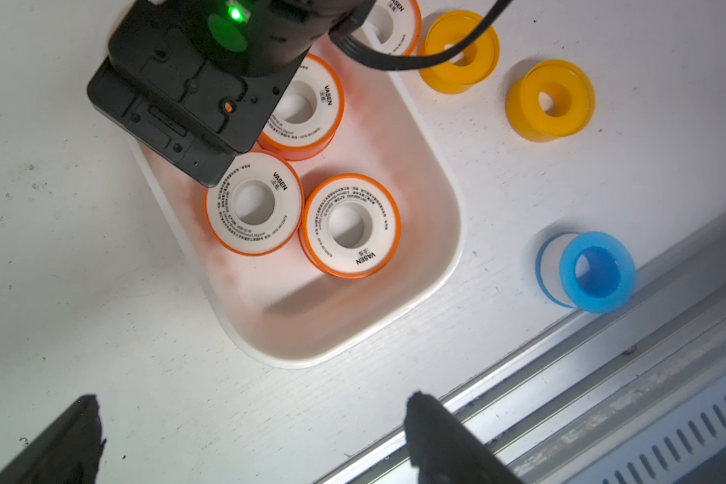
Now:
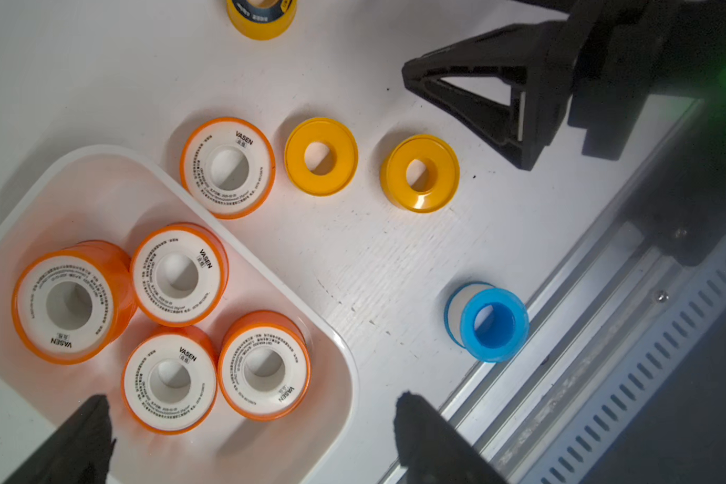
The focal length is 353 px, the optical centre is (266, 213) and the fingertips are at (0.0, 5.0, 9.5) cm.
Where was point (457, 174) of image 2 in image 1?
[590, 109]
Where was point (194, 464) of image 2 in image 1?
[243, 308]
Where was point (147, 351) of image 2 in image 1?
[242, 163]
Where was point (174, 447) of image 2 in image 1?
[233, 275]
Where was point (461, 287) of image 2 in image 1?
[562, 233]
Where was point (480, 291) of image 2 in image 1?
[588, 235]
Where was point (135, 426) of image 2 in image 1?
[205, 234]
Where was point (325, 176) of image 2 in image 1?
[461, 69]
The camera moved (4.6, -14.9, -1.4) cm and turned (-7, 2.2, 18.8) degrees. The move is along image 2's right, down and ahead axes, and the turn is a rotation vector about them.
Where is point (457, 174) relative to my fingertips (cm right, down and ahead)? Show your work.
Match in image 1: (590, 109)
Lens distortion: small
With the camera's turn undone = (590, 109) rotated by (7, -2.2, -18.8) degrees = (527, -37)
Parallax in y = -37 - 174 = -211 px
Pixels from centre = -37 - 213 = -250 px
Depth = (focal length * move down - pixels from centre * move ahead) / parallax = (353 * (-14.9) - (-250) * (-1.4)) / (-211) = (-5259.7 - 350) / (-211) = -5609.7 / (-211) = 26.6 cm
Right of the camera: about 14.4 cm
Down from the camera: about -2.7 cm
From the fingertips = (right, down, depth) - fingertips = (14.4, -2.7, 26.6) - (0.0, 5.0, 9.5) = (14.4, -7.7, 17.1) cm
Between the fingers? no
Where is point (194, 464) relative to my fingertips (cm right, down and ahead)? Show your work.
Match in image 1: (243, 308)
Lens distortion: small
With the camera's turn undone = (243, 308) rotated by (7, -2.2, -18.8) degrees = (255, 268)
Parallax in y = 268 - 464 = -196 px
Pixels from centre = 268 - 213 = 55 px
Depth = (focal length * move down - pixels from centre * move ahead) / parallax = (353 * (-14.9) - 55 * (-1.4)) / (-196) = (-5259.7 - (-77)) / (-196) = -5182.7 / (-196) = 26.4 cm
Right of the camera: about -5.4 cm
Down from the camera: about 17.6 cm
From the fingertips = (right, down, depth) - fingertips = (-5.4, 17.6, 26.4) - (0.0, 5.0, 9.5) = (-5.4, 12.6, 16.9) cm
Between the fingers? no
